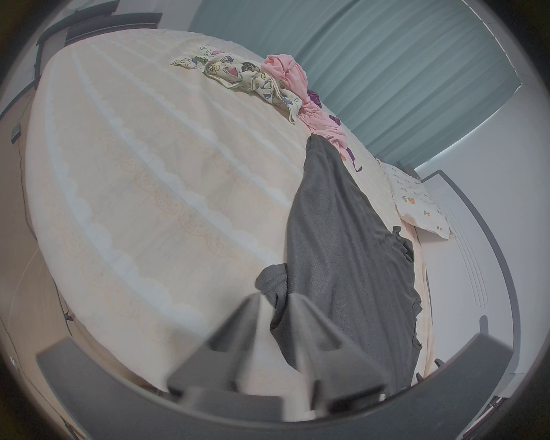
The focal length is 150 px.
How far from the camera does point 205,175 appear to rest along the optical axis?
13.8 centimetres

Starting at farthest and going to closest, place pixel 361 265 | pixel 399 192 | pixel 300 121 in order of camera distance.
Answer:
1. pixel 399 192
2. pixel 300 121
3. pixel 361 265

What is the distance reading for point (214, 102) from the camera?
20.0 cm

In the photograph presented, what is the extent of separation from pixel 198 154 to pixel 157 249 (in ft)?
0.351

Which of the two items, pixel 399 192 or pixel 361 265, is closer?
pixel 361 265

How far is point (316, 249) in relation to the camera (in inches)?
6.05

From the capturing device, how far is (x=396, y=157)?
48.09 inches

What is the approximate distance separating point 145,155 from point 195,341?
164 mm

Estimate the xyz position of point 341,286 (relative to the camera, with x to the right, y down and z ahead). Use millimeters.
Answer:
(83, 81, 164)

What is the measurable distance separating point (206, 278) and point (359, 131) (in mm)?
1708

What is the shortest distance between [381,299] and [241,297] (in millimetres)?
263

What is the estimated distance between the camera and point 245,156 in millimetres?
182

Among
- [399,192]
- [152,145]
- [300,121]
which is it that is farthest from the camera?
[399,192]

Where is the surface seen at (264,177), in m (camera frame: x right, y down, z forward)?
(-0.012, -0.055, 0.185)

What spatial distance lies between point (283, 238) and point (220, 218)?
0.069 m

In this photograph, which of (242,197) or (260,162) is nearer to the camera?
(242,197)

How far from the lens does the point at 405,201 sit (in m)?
0.612

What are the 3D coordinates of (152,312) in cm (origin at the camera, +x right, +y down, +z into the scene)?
(-7.9, 6.1, 7.0)

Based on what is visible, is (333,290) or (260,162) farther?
(260,162)

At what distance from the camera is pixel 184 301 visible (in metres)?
0.085

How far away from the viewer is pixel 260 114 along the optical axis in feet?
0.850

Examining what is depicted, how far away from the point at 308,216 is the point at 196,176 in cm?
12.9

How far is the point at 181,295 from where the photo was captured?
8.5 cm
